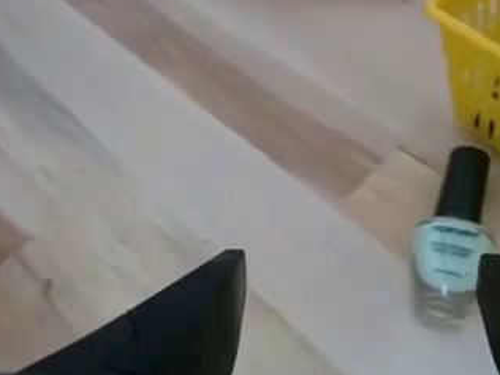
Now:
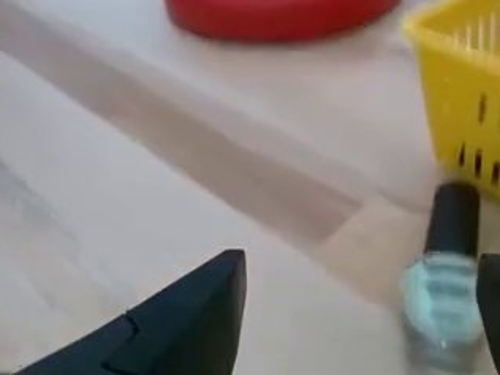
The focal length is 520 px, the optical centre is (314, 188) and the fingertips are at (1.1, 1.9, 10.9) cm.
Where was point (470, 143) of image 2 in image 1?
[484, 111]
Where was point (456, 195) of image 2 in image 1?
[467, 162]
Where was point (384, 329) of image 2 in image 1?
[397, 273]
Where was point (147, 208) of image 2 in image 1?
[196, 157]
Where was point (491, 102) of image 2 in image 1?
out of view
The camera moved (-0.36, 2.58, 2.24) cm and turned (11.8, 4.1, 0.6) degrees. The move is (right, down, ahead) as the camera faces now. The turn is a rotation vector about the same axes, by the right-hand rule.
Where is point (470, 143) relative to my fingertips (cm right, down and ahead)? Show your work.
Match in image 1: (484, 111)
Lens distortion: small
With the camera's turn undone = (484, 111) rotated by (-11.8, -4.1, -0.6) degrees = (442, 218)
Shift in y = 218 - 143 = 75 px
Pixels from centre = 218 - 188 = 30 px
Depth = (focal length * move down - pixels from centre * move ahead) / shift = (520 * 2.58 - 30 * 2.24) / 75 = (1341.6 - 67.2) / 75 = 1274.4 / 75 = 17.0 cm
Right of the camera = (x - centre x) * depth / focal length = (470 - 314) * 17.0 / 520 = 5.1 cm
Down from the camera = (y - centre y) * depth / focal length = (143 - 188) * 17.0 / 520 = -1.5 cm
Offset = (right, down, depth) - fingertips = (5.1, -1.5, 17.0) - (1.1, 1.9, 10.9) = (4.0, -3.4, 6.1) cm
Between the fingers? no
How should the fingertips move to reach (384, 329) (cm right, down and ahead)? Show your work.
Match in image 1: (397, 273)
Lens distortion: small
With the camera's turn undone = (397, 273) rotated by (-11.8, -4.1, -0.6) degrees = (364, 386)
Shift in y = 386 - 329 = 57 px
Pixels from centre = 386 - 188 = 198 px
Depth = (focal length * move down - pixels from centre * move ahead) / shift = (520 * 2.58 - 198 * 2.24) / 57 = (1341.6 - 443.52) / 57 = 898.08 / 57 = 15.8 cm
Right of the camera = (x - centre x) * depth / focal length = (384 - 314) * 15.8 / 520 = 2.1 cm
Down from the camera = (y - centre y) * depth / focal length = (329 - 188) * 15.8 / 520 = 4.3 cm
Offset = (right, down, depth) - fingertips = (2.1, 4.3, 15.8) - (1.1, 1.9, 10.9) = (1.0, 2.4, 4.9) cm
Between the fingers? no
